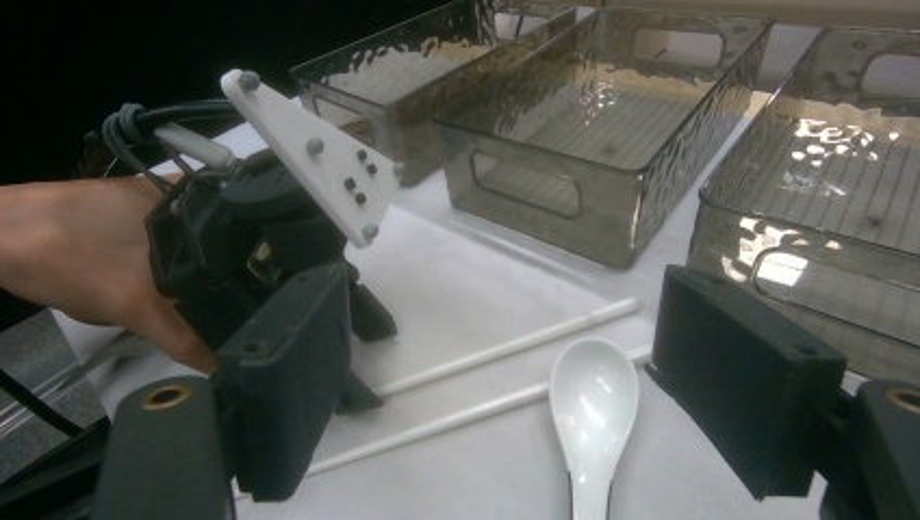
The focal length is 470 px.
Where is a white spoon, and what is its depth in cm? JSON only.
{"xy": [593, 380], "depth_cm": 23.6}
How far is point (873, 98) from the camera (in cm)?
36.5
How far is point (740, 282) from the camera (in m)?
0.24
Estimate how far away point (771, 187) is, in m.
0.34
